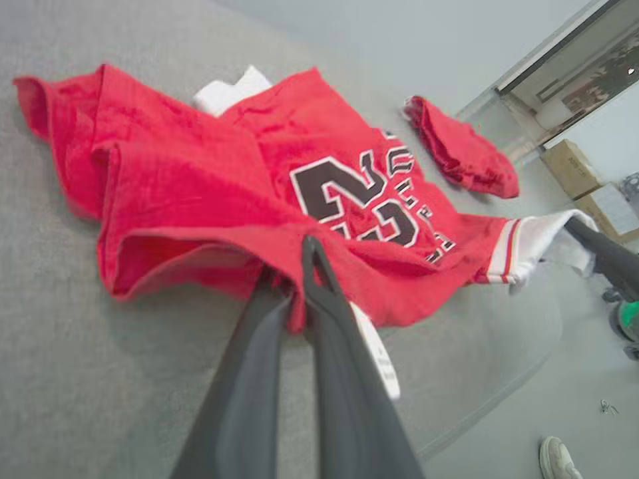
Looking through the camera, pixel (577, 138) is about 2993 millimeters away.
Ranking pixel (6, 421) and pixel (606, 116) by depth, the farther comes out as pixel (606, 116).
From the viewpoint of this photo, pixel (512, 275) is 257 millimeters away.
